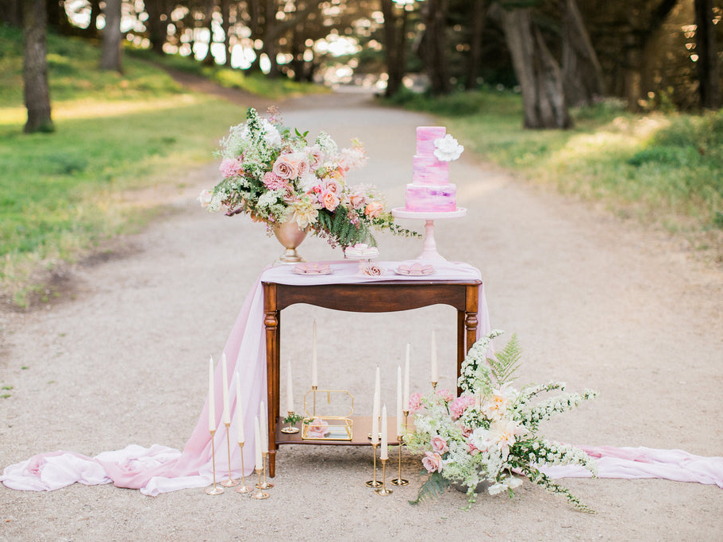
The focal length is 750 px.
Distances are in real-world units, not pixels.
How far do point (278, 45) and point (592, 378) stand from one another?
55.7 meters

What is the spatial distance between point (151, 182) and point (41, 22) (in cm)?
635

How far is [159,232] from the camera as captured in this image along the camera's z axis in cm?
1044

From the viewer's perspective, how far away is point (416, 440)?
13.5 ft

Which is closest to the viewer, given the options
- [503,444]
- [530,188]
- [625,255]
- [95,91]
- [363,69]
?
[503,444]

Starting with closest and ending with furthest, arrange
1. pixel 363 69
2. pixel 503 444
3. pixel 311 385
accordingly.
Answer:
pixel 503 444, pixel 311 385, pixel 363 69

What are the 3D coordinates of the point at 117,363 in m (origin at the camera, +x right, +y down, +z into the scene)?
(-1.98, 0.74, 6.03)

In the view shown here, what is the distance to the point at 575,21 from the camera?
22.7 meters

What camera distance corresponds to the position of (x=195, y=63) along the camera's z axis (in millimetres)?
37345

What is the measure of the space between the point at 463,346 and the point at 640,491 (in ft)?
4.13

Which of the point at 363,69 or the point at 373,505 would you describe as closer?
the point at 373,505

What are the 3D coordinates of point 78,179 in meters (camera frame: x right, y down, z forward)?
(-4.99, -1.61, 13.11)

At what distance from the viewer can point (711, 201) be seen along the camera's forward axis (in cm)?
1066

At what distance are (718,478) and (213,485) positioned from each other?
280cm

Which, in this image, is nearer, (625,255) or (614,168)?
(625,255)

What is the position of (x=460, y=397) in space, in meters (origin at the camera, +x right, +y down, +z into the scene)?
(0.54, 0.70, 4.13)

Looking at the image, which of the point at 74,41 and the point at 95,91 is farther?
the point at 74,41

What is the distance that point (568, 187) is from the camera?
12931 millimetres

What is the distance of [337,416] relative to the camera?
5.02 metres

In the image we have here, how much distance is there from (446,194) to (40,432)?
118 inches

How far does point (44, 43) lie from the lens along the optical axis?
17.3 m

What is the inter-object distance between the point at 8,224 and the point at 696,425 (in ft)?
28.0

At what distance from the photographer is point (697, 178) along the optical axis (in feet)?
38.8
